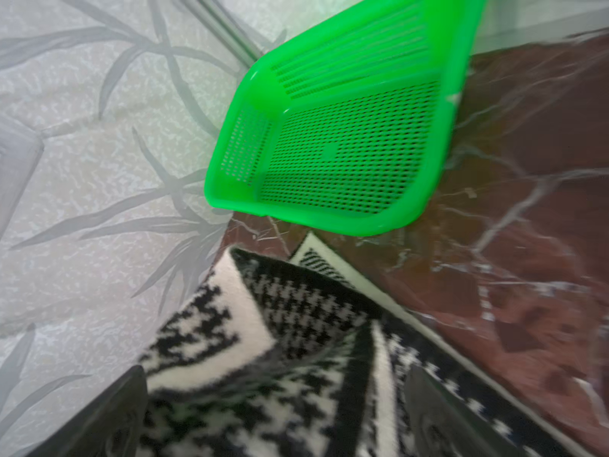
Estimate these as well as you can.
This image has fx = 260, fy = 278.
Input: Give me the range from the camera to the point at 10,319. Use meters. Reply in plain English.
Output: The distance between the lens and the point at 10,319 is 0.351 meters.
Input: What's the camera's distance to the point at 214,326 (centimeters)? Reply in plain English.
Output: Looking through the camera, the point at 214,326 is about 14.1 centimeters away.
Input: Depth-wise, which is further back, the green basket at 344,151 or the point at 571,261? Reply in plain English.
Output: For the green basket at 344,151 versus the point at 571,261, the deeper object is the green basket at 344,151.
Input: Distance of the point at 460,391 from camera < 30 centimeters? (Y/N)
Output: Y.
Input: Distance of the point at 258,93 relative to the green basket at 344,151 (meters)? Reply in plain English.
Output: The direct distance between the green basket at 344,151 and the point at 258,93 works out to 0.211 meters.
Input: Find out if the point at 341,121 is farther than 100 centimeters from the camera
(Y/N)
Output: N.
